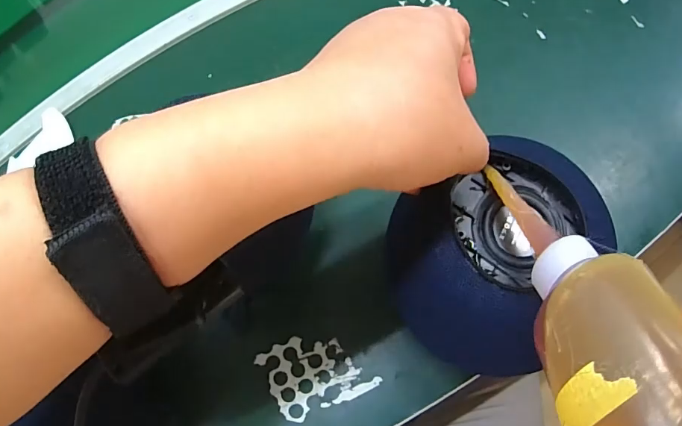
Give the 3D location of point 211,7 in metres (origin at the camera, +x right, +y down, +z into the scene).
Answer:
(-0.129, -0.217, 0.430)

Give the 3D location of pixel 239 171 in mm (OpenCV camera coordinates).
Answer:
(-27, -11, 120)

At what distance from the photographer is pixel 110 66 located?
416 millimetres

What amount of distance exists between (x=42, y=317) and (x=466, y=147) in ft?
0.483

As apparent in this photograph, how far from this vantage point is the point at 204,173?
0.384ft

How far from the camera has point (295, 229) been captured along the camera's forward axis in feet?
1.059

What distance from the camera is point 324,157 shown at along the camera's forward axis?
0.425 ft

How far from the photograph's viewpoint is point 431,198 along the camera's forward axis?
22.5 centimetres

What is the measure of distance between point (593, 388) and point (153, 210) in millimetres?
135

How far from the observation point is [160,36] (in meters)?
0.423

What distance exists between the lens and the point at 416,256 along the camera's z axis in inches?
8.91

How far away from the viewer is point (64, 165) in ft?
0.355

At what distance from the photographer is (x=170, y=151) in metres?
0.114

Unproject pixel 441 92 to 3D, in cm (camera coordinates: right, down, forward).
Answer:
(3.4, -4.1, 15.1)
